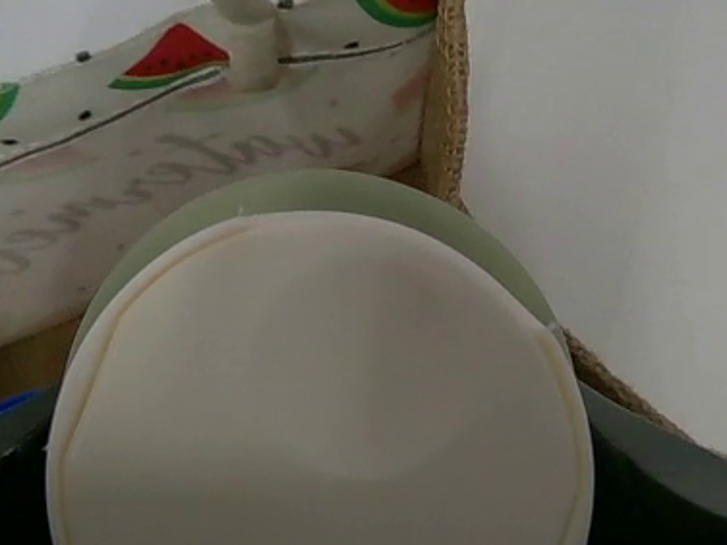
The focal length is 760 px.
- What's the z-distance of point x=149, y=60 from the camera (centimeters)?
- 16.5 centimeters or so.
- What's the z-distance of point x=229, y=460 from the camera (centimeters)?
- 8.0 centimeters or so.
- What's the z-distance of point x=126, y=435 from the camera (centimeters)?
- 8.0 centimeters or so.
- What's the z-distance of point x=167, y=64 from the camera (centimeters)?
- 16.8 centimeters or so.
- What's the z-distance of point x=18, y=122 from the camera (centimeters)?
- 16.7 centimeters or so.
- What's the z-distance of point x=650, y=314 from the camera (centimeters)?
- 29.3 centimeters or so.
